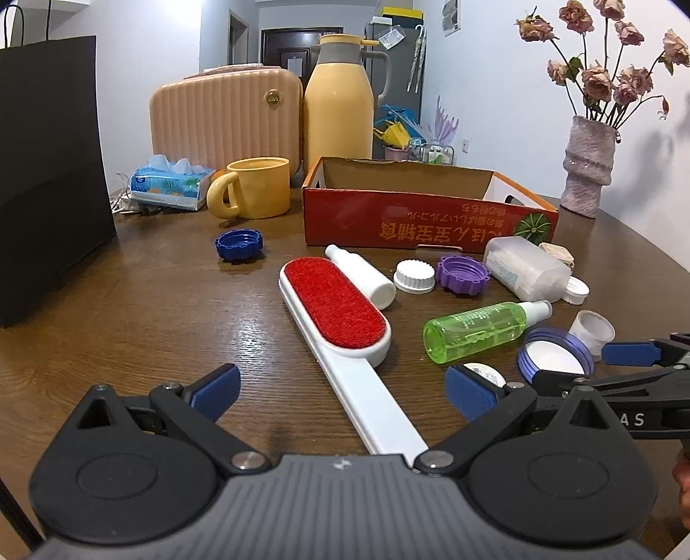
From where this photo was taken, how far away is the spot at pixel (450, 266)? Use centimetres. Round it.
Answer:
32 centimetres
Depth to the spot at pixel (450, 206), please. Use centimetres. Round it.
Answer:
34 centimetres
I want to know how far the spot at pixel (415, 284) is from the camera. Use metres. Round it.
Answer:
0.30 metres
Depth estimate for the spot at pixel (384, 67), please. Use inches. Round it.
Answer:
99 inches
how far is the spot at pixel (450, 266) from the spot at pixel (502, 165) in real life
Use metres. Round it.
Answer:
1.40 metres
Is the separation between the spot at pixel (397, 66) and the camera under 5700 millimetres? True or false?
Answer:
true
